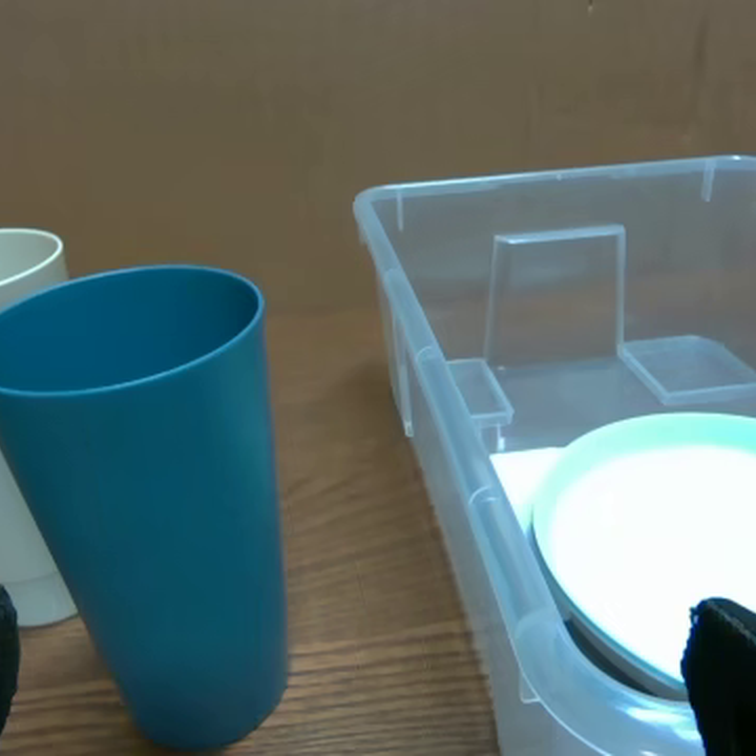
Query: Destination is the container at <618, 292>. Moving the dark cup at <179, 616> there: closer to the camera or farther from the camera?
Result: Farther.
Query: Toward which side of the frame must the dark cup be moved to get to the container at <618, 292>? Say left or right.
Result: Right.
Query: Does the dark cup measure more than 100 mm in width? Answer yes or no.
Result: No.
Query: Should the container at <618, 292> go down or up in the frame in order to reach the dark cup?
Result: Down.
